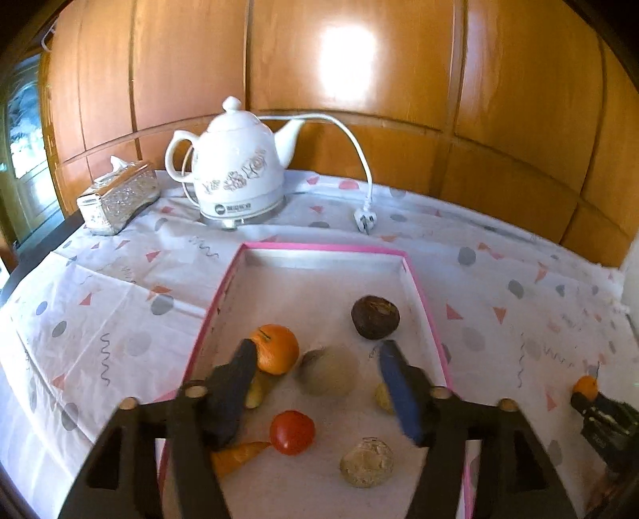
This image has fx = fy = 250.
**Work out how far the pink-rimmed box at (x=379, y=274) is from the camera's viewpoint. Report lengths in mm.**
around 268 mm

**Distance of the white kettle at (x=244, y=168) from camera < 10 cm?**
no

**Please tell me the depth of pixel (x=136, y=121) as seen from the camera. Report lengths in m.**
around 0.426 m

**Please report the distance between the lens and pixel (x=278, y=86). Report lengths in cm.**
around 35.2 cm

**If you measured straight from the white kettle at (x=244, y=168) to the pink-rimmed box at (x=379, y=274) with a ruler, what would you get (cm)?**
around 22.6 cm

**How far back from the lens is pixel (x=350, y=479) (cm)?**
around 10.6 cm

